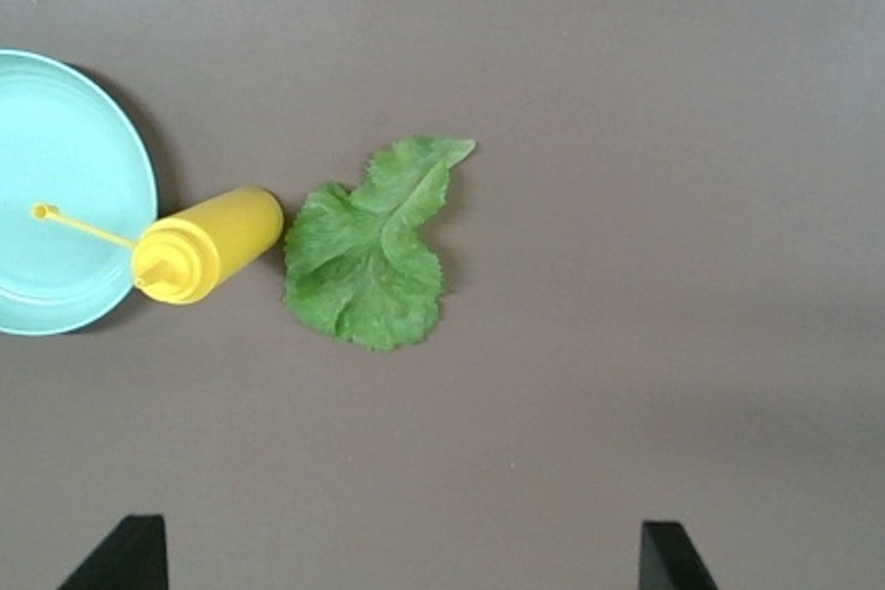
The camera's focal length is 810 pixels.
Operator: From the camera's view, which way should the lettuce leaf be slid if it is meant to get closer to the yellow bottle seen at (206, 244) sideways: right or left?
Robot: left
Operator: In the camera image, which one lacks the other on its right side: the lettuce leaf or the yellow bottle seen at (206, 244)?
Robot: the lettuce leaf
